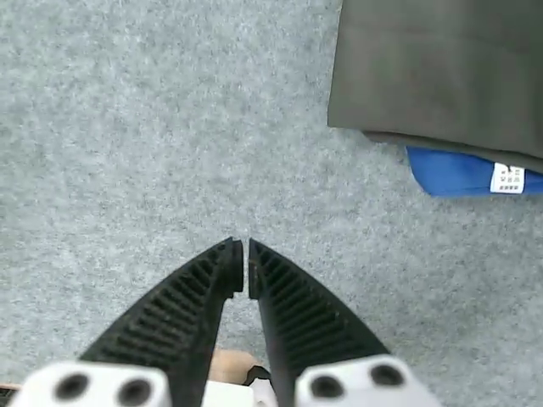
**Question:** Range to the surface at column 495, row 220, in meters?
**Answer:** 0.220 m

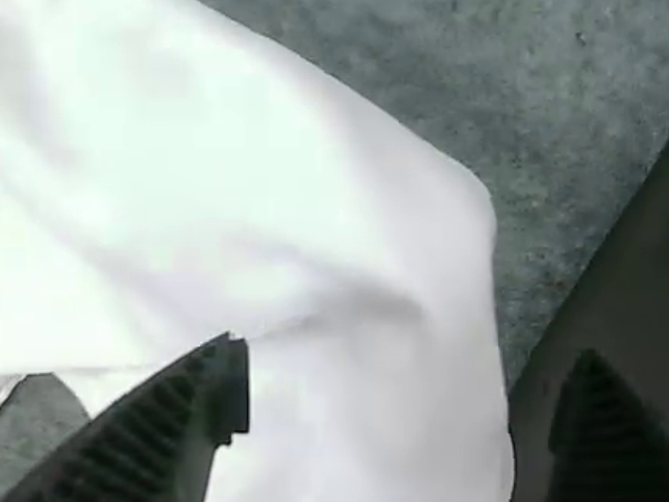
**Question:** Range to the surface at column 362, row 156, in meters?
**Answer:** 0.190 m

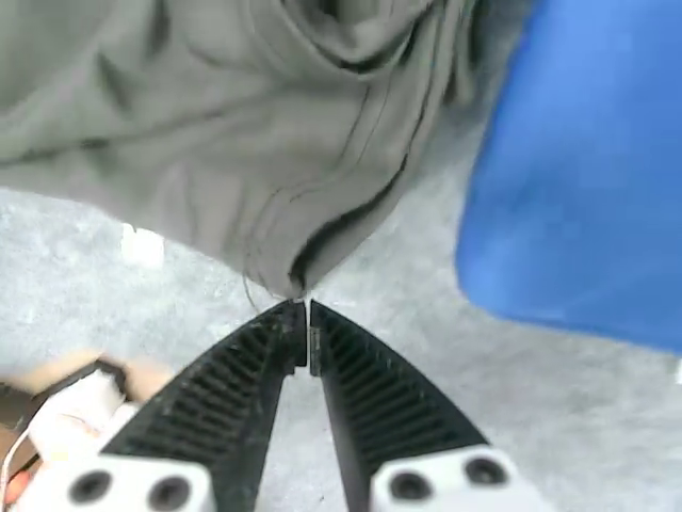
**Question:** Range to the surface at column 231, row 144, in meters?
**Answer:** 0.176 m

